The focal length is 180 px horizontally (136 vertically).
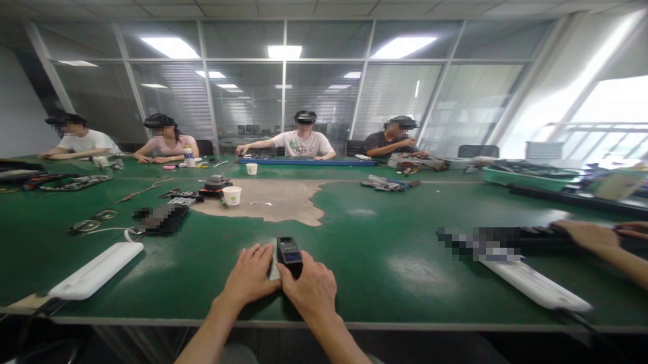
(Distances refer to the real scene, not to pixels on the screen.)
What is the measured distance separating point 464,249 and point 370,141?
1.779 meters

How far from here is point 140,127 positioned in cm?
334.8

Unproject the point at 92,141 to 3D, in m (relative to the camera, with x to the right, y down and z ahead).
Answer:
(-2.784, -0.646, 1.533)

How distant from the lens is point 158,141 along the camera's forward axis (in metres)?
1.485

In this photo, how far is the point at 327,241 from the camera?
21.59 inches

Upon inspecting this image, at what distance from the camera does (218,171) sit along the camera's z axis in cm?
115.9

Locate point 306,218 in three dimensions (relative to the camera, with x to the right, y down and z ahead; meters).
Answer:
(-0.065, 0.174, 0.659)

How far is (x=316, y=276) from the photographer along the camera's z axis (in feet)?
1.106

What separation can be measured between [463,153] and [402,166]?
6.239 feet

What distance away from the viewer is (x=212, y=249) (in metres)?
0.417

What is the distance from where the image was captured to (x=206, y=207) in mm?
623

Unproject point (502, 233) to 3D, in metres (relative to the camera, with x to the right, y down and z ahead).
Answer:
(0.503, 0.198, 0.694)

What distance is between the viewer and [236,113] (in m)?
7.018

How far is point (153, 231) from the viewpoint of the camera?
1.414 ft

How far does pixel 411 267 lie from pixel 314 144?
5.391ft
